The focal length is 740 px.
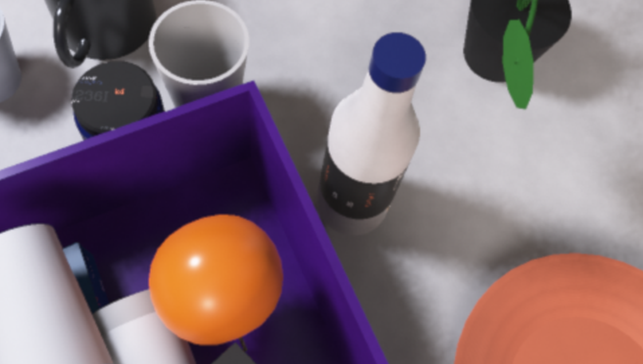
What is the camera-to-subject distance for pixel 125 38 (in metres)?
0.632

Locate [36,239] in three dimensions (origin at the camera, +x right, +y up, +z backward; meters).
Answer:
(-0.178, -0.036, -0.463)

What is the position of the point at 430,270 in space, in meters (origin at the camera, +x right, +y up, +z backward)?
(0.087, -0.071, -0.602)

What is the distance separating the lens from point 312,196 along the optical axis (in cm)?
61.8

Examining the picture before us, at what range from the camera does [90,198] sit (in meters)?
0.560

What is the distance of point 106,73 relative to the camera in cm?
52.6

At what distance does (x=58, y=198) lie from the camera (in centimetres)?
53.7

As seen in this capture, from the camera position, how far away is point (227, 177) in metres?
0.615

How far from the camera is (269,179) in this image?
0.576 meters

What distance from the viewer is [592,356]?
1.913 feet

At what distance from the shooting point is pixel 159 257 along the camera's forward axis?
1.498 ft

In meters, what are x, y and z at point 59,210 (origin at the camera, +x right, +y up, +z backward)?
(-0.197, -0.021, -0.556)
